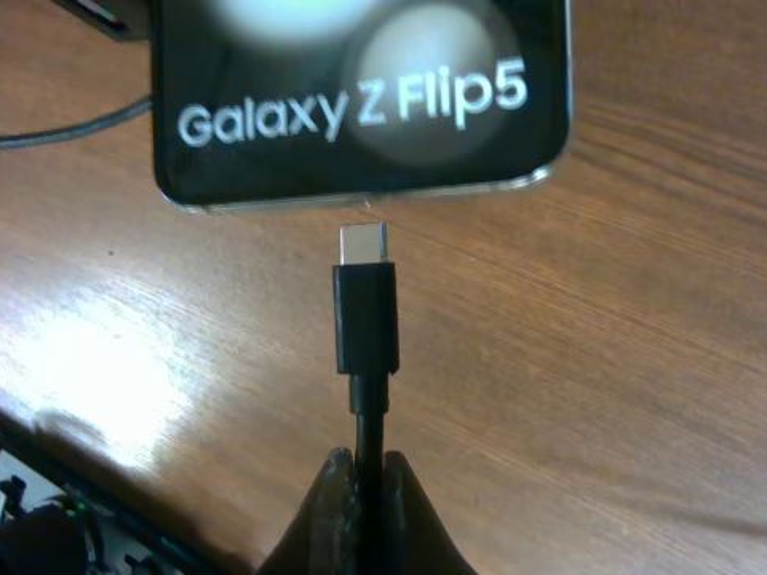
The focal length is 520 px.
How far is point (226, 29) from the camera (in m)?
0.089
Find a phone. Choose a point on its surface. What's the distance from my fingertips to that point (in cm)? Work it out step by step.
Where the fingertips would meet: at (372, 476), depth ≈ 9.5 cm
Phone: at (337, 101), depth ≈ 8.4 cm
Forward = object depth - fingertip depth = 8.4 - 9.5 = -1.1 cm
Right of the fingertips ≈ -0.6 cm
Down from the fingertips ≈ -6.5 cm
Total distance = sqrt(forward^2 + right^2 + down^2) = sqrt((-1.1)^2 + (-0.6)^2 + (-6.5)^2) = 6.6 cm
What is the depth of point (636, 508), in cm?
27.7
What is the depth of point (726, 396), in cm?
26.6
